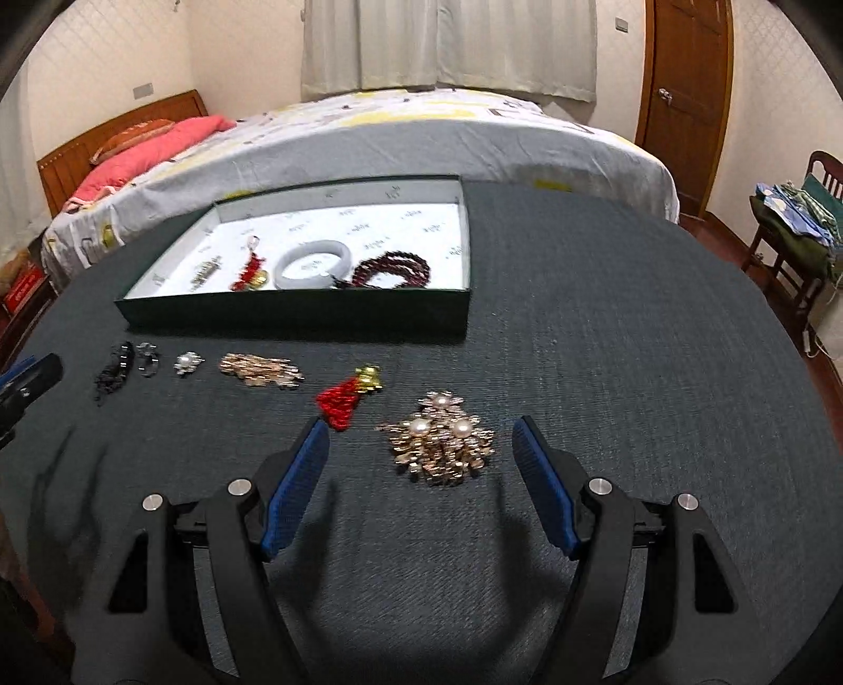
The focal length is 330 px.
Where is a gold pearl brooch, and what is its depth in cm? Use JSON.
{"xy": [440, 445], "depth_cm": 14.3}
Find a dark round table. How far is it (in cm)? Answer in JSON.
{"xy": [605, 343], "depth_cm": 19.6}
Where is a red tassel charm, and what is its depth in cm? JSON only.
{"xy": [343, 400], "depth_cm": 16.2}
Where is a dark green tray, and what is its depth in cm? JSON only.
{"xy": [295, 311], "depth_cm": 19.6}
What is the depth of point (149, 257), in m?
0.351
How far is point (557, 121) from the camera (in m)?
0.541
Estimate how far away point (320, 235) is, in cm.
30.3
